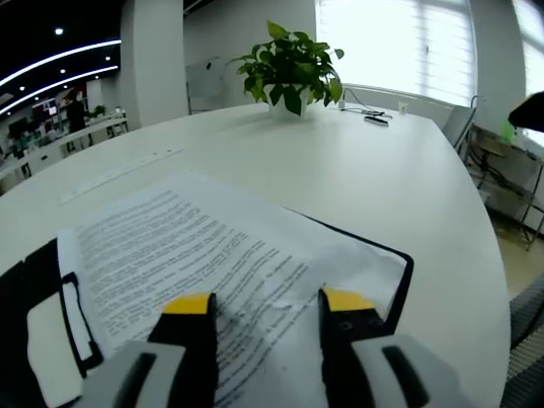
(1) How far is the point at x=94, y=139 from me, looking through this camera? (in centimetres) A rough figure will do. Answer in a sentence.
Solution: The point at x=94, y=139 is at a depth of 310 cm.
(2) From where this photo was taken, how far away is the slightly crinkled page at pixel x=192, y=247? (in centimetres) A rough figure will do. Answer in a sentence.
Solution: The camera is separated from the slightly crinkled page at pixel x=192, y=247 by 16 cm.
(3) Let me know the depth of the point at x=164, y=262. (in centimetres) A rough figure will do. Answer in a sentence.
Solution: The point at x=164, y=262 has a depth from the camera of 14 cm.
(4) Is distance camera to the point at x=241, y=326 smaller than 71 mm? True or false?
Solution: False
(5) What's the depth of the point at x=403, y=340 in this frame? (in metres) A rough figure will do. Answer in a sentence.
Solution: Seen from the camera, the point at x=403, y=340 lies at a depth of 0.05 m.
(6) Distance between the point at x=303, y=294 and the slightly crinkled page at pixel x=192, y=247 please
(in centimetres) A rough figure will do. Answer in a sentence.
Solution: The distance separating the point at x=303, y=294 and the slightly crinkled page at pixel x=192, y=247 is roughly 9 cm.
